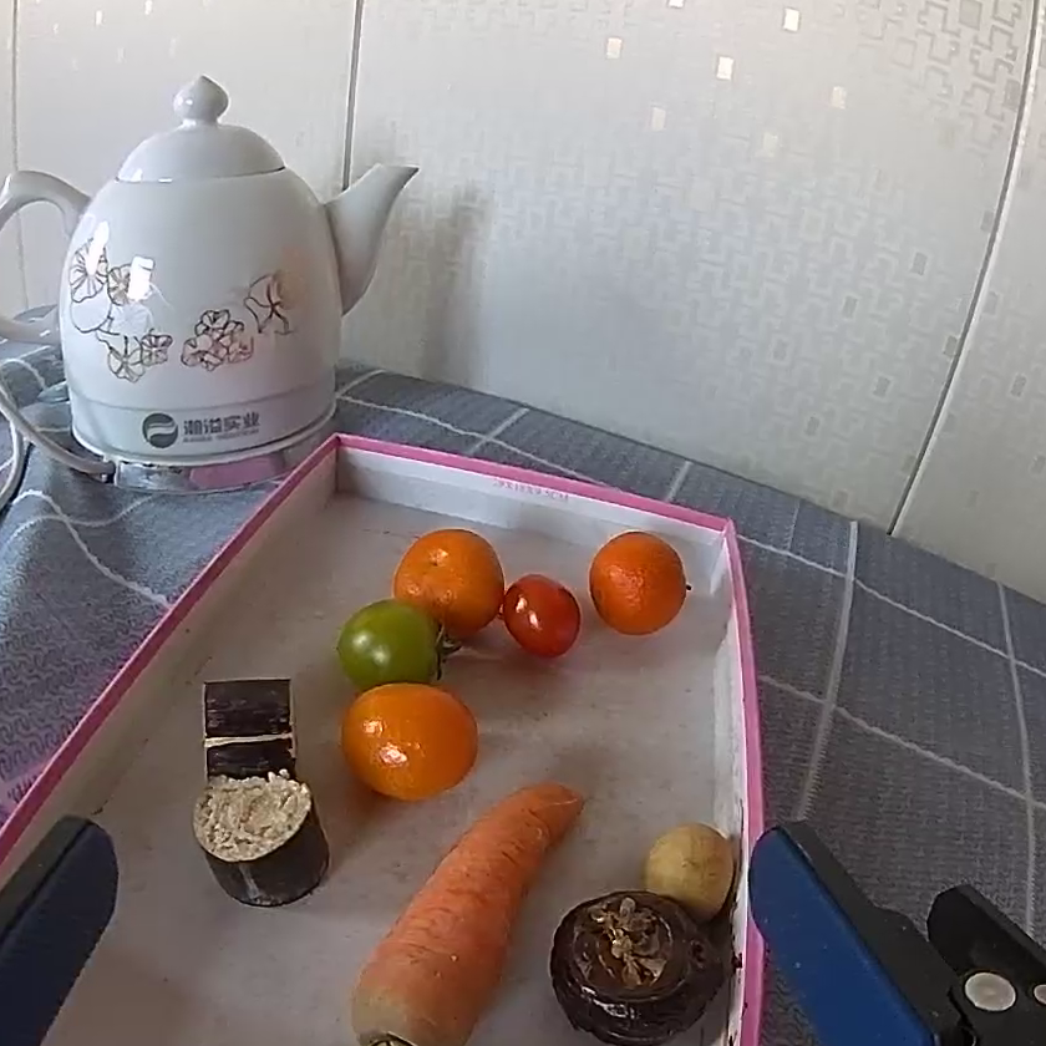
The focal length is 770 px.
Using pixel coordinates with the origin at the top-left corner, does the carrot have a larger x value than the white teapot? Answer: yes
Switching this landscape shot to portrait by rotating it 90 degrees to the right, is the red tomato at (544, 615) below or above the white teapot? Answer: below
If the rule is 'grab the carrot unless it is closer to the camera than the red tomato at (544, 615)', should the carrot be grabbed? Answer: no
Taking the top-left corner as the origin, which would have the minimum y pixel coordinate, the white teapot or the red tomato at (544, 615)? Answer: the white teapot
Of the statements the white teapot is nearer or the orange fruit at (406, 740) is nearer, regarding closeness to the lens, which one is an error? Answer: the white teapot is nearer
